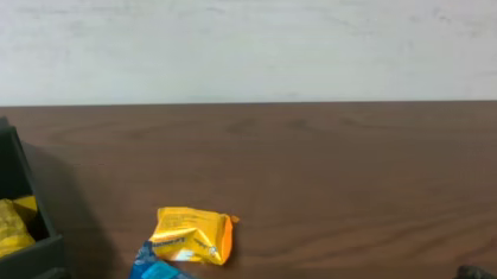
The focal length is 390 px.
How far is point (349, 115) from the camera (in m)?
0.576
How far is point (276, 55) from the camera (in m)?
0.582
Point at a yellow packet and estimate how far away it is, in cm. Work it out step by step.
Position in the image: (190, 239)
Edges: (156, 230), (231, 242)
Apparent size = √((231 - 156)² + (242 - 230)²) = 76 px
Real size ≈ 6.1 cm
Distance from the camera = focal length × real size / apparent size = 390 × 6.1 / 76 = 31.3 cm
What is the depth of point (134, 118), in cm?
55.9
